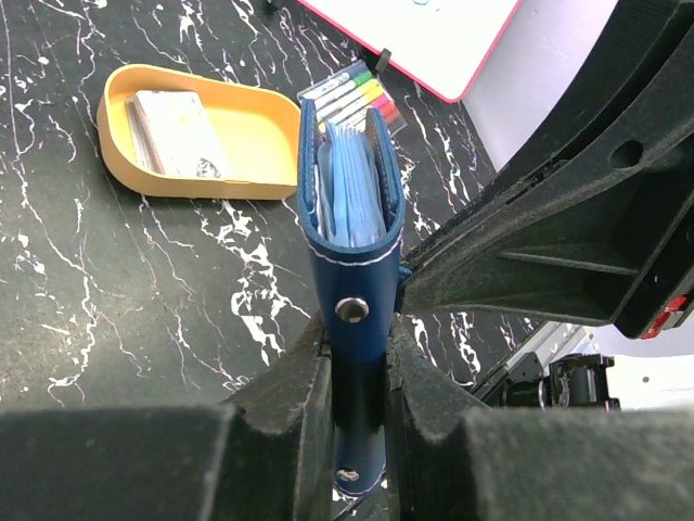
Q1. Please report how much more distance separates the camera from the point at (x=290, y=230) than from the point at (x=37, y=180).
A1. Approximately 126 mm.

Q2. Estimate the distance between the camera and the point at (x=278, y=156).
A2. Approximately 487 mm.

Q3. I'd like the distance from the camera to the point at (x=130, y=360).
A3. Approximately 350 mm.

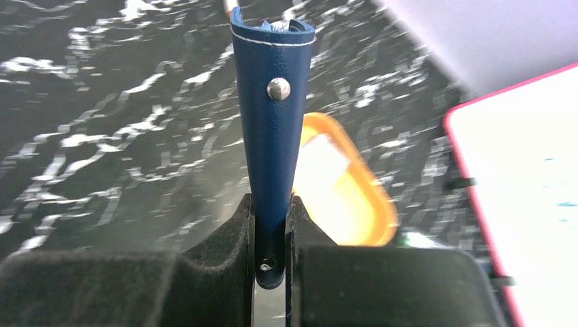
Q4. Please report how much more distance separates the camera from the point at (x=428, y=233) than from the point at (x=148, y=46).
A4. Approximately 61 mm.

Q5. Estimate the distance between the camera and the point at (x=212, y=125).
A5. Approximately 379 mm.

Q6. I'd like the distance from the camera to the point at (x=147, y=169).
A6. Approximately 341 mm.

